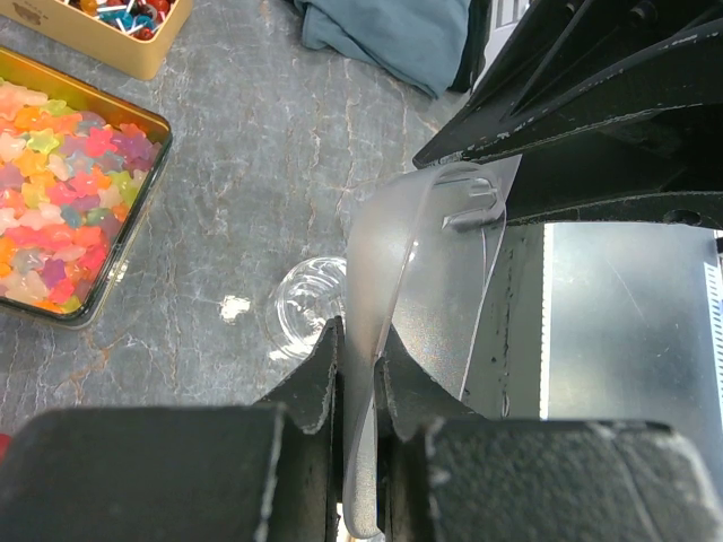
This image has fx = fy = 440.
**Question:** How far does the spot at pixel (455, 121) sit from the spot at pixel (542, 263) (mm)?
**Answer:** 440 millimeters

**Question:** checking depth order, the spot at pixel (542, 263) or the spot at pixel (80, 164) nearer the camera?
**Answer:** The spot at pixel (80, 164)

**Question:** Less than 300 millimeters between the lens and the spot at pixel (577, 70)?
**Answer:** Yes

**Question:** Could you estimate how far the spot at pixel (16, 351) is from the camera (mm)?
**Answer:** 311 millimeters

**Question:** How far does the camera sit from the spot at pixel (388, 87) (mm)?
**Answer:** 526 millimeters

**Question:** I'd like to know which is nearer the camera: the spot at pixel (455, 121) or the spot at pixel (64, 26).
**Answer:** The spot at pixel (455, 121)

